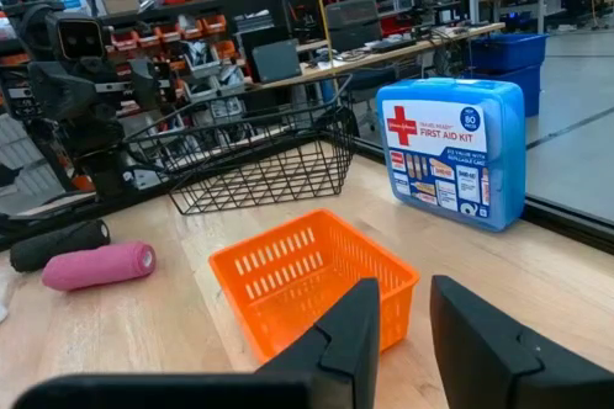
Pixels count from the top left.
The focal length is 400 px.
Input: The black roll @ (84, 235) doesn't move. Which way, right or left, does the orange tray @ (286, 271) need to travel in the image to reach it?
Output: Left.
Input: I'm trying to figure out the layout here. Is the orange tray @ (286, 271) on the left or the right of the pink gauze roll @ (120, 263) in the photo?
Output: Right.
Input: Would the pink gauze roll @ (120, 263) be too wide for fingers opened to 2.8 centimetres?
Output: Yep.
